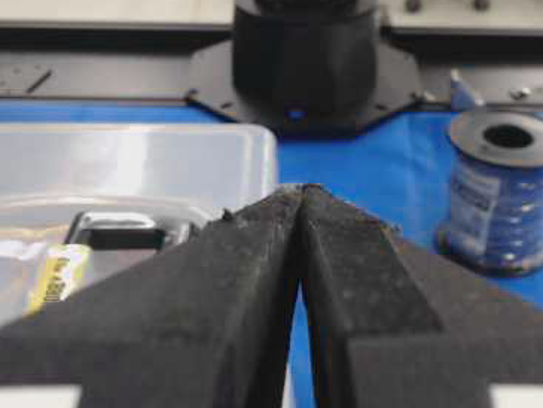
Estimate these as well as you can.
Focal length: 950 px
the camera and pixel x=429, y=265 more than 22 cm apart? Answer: No
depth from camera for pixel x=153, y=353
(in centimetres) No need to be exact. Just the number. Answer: 9
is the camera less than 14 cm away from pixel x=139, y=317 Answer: Yes
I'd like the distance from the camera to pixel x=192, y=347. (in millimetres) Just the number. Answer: 92
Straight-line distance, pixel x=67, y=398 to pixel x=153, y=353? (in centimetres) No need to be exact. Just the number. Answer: 1
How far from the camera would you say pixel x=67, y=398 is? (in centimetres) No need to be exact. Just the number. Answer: 9
